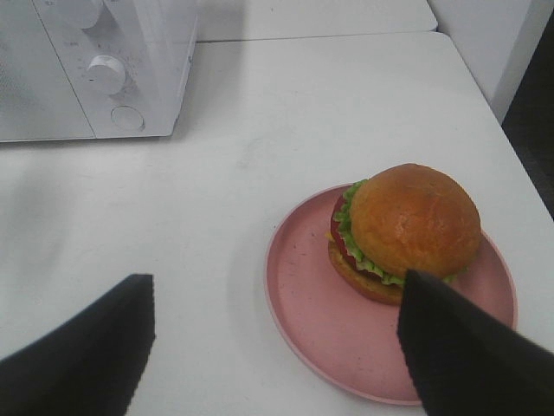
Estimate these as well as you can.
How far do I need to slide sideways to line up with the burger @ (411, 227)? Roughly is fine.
0.10 metres to the right
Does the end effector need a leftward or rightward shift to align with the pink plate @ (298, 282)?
right
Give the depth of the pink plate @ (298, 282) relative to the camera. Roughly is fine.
0.40 metres
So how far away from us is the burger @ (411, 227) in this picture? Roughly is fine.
0.32 metres
